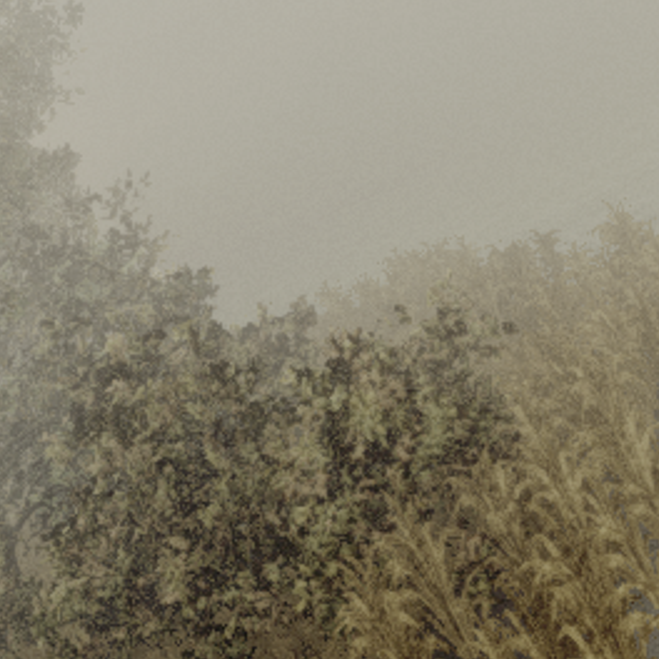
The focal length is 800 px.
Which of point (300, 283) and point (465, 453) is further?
point (300, 283)

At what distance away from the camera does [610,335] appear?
1369cm

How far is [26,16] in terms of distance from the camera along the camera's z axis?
58.9 feet

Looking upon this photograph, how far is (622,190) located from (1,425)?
23680 mm

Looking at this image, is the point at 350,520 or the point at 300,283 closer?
the point at 350,520

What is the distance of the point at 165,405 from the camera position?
1029 centimetres

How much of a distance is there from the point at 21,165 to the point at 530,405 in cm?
1007

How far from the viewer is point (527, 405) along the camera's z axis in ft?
38.9

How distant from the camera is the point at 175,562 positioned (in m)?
10.3

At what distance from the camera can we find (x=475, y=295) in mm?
19846

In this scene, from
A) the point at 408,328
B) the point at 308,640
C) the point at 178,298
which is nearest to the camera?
the point at 308,640

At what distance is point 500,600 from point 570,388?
3.03 m

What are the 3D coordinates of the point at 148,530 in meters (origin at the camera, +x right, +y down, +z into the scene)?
(-2.56, 2.72, 11.09)

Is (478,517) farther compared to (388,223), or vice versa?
(388,223)

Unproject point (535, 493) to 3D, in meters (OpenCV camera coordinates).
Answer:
(2.31, 1.86, 10.46)

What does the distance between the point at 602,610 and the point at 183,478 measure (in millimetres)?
5302

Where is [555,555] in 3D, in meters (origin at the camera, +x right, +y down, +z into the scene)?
(2.02, 2.07, 8.46)

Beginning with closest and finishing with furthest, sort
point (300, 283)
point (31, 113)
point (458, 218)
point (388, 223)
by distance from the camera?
point (31, 113) < point (458, 218) < point (300, 283) < point (388, 223)

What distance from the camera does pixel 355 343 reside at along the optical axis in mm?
11015
